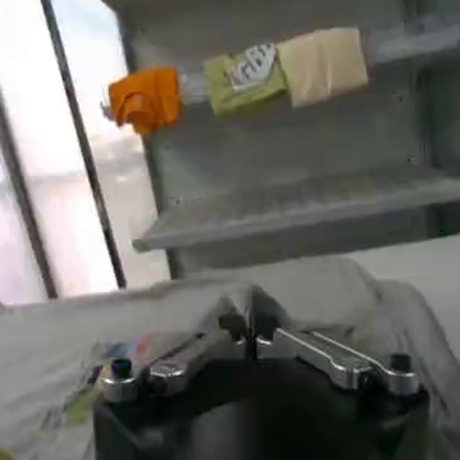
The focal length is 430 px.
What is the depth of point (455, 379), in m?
0.293
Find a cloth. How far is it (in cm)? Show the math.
Pixel: (322, 57)
Edge pixels: (286, 75), (363, 53)
Span in pixels = √((363 - 286)² + (75 - 53)²) = 80 px
Physical span ≈ 18.6 cm
Depth = focal length · physical span / span in pixels = 430 · 18.6 / 80 = 100.0 cm
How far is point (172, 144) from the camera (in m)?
1.479
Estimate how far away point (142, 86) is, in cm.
106.7
